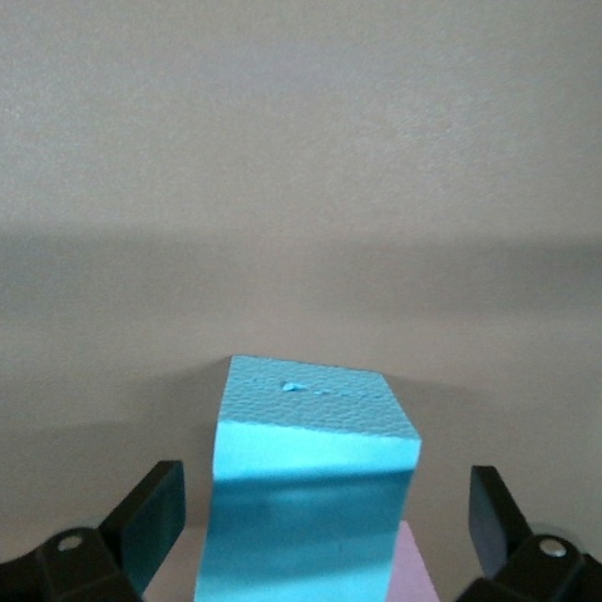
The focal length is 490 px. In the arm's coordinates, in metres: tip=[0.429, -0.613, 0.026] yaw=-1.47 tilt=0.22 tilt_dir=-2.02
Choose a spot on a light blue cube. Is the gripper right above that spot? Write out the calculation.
Light blue cube: at (311, 483)
Spot straight below the gripper: (328, 490)
Offset right in the image ≈ -0.007 m
Offset up in the image ≈ 0.018 m
Image right, in the arm's axes = (cos(yaw), sin(yaw)) = (cos(-1.47), sin(-1.47)) = (0.101, -0.995)
Image up, in the arm's axes = (-sin(yaw), cos(yaw)) = (0.995, 0.101)
Move = offset right · image right + offset up · image up = -0.007 · (0.101, -0.995) + 0.018 · (0.995, 0.101) = (0.017, 0.009) m
New position = tip + move = (0.429, -0.613) + (0.017, 0.009) = (0.446, -0.604) m
Length of the move = √(0.017² + 0.009²) = 0.019 m
Lined up (within 0.02 m)? 0.019 < 0.02, so yes
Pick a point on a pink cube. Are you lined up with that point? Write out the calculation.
Pink cube: at (413, 572)
Spot straight below the gripper: (328, 490)
Offset right in the image ≈ 0.032 m
Offset up in the image ≈ -0.042 m
Image right, in the arm's axes = (cos(yaw), sin(yaw)) = (cos(-1.47), sin(-1.47)) = (0.101, -0.995)
Image up, in the arm's axes = (-sin(yaw), cos(yaw)) = (0.995, 0.101)
Move = offset right · image right + offset up · image up = 0.032 · (0.101, -0.995) + (-0.042) · (0.995, 0.101) = (-0.039, -0.036) m
New position = tip + move = (0.429, -0.613) + (-0.039, -0.036) = (0.390, -0.649) m
Length of the move = √((-0.039)² + (-0.036)²) = 0.053 m
Lined up (within 0.02 m)? 0.053 ≥ 0.02, so no
